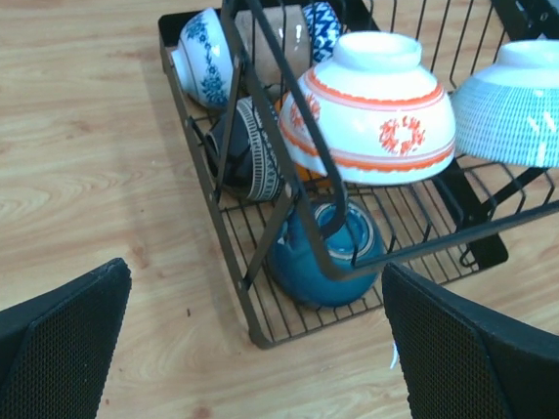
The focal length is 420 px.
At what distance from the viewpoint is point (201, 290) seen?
1.436ft

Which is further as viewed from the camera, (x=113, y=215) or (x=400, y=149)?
(x=113, y=215)

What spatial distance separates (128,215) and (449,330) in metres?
0.414

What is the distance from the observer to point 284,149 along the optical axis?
9.52 inches

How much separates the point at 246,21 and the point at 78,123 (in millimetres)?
295

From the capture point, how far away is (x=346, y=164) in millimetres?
233

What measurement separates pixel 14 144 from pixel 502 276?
600 mm

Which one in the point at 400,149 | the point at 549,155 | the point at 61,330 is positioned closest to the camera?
the point at 61,330

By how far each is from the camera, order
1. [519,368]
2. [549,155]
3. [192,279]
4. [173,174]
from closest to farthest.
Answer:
[519,368], [549,155], [192,279], [173,174]

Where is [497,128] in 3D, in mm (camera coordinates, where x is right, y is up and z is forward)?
(131, 49, 260)

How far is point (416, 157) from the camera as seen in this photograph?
233 millimetres

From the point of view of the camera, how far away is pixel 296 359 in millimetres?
427

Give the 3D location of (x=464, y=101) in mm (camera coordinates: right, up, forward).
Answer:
(119, 70, 279)

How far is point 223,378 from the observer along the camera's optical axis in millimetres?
404

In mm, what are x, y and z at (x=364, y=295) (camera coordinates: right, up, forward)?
(93, -96, 473)

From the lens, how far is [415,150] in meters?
0.232

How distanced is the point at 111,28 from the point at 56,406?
592mm

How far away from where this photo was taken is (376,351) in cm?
44.9

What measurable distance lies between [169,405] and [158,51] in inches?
17.61

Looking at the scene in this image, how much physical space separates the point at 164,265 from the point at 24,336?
1.213ft

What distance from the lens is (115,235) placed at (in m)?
0.444

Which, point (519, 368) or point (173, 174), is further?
point (173, 174)

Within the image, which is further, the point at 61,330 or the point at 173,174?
the point at 173,174
